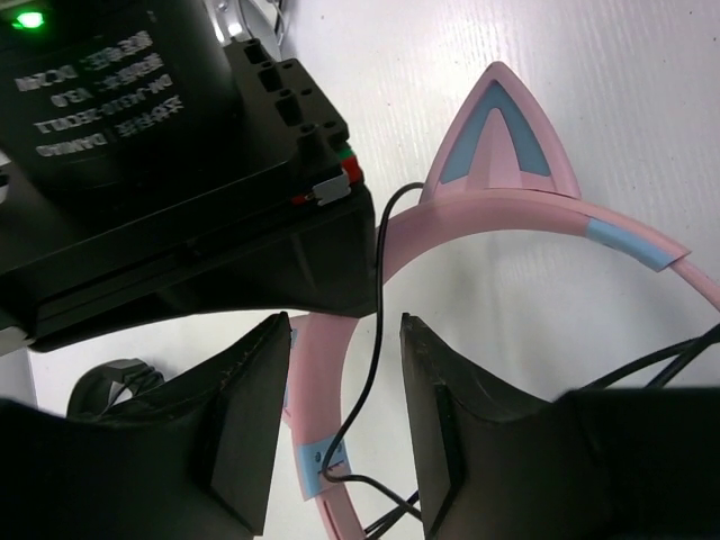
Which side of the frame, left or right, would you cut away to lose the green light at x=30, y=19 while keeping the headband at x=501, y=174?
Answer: Left.
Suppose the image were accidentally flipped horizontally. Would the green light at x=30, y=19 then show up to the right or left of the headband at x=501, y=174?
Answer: Right.
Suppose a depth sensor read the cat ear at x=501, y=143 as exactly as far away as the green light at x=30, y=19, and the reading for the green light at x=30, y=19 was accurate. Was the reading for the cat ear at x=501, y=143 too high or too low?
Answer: Too low.
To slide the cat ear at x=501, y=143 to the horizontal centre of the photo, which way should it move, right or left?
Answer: Left.
